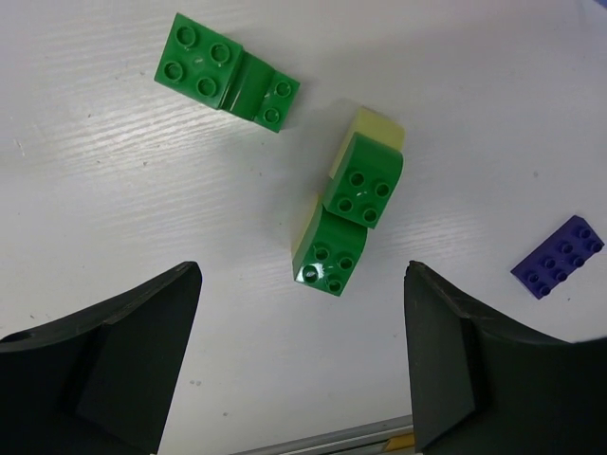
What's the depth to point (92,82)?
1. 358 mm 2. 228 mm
2.
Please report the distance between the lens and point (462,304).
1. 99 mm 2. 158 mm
1.
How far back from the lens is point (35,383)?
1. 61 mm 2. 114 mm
1.
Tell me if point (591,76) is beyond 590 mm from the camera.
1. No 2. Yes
1.
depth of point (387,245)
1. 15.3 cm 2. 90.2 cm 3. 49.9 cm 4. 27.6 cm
4.
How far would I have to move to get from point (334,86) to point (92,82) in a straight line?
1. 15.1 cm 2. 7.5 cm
1.
